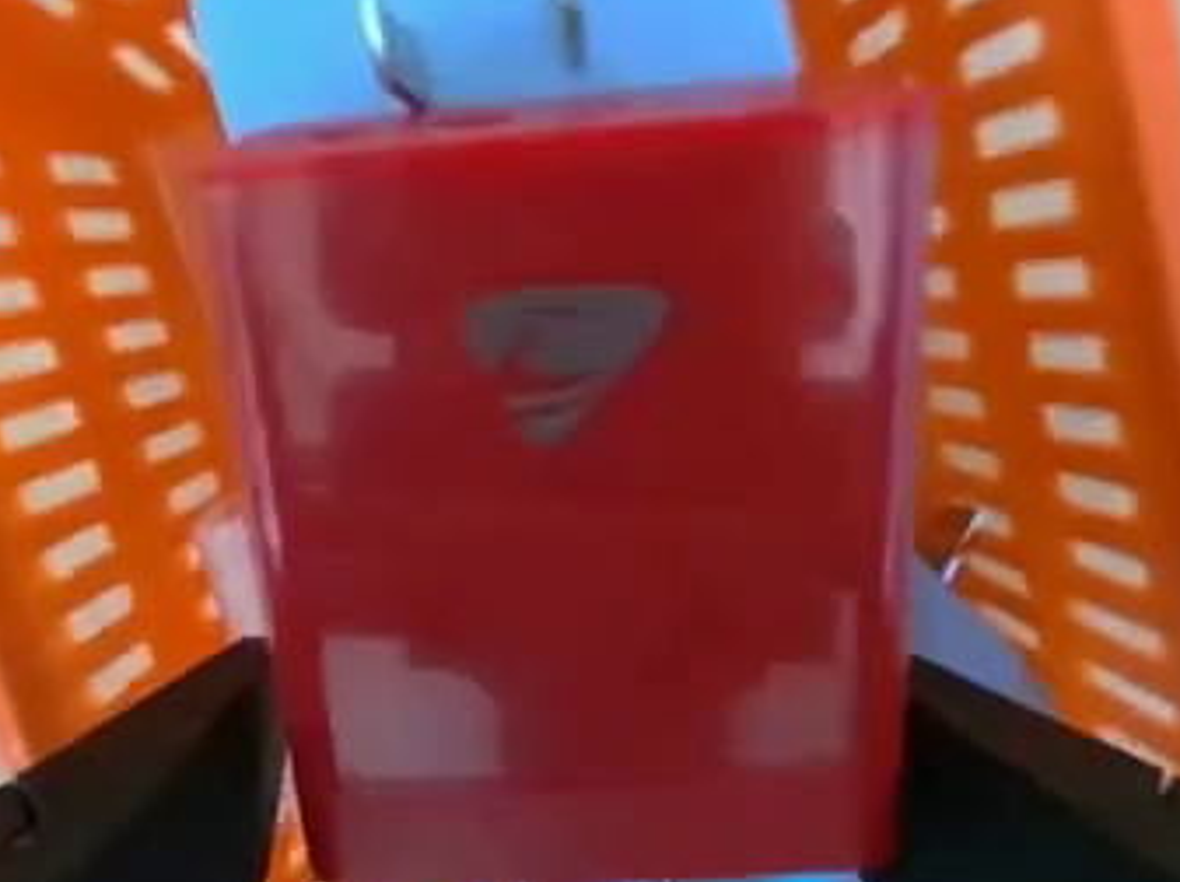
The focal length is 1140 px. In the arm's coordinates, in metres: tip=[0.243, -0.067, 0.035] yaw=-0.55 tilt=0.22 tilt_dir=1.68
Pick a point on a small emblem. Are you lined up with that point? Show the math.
Small emblem: at (561, 330)
Going straight down, the gripper lands at: (573, 689)
Error right in the image ~ 0.000 m
Error up in the image ~ 0.035 m
Image right, in the arm's axes = (cos(yaw), sin(yaw)) = (cos(-0.55), sin(-0.55)) = (0.853, -0.523)
Image up, in the arm's axes = (-sin(yaw), cos(yaw)) = (0.523, 0.853)
Move = error right * image right + error up * image up = 0.000 * (0.853, -0.523) + 0.035 * (0.523, 0.853) = (0.018, 0.030) m
New position = tip + move = (0.243, -0.067) + (0.018, 0.030) = (0.261, -0.037) m
Distance to move = sqrt(0.018**2 + 0.030**2) = 0.035 m
Lined up (within 0.02 m)? 0.035 >= 0.02, so no
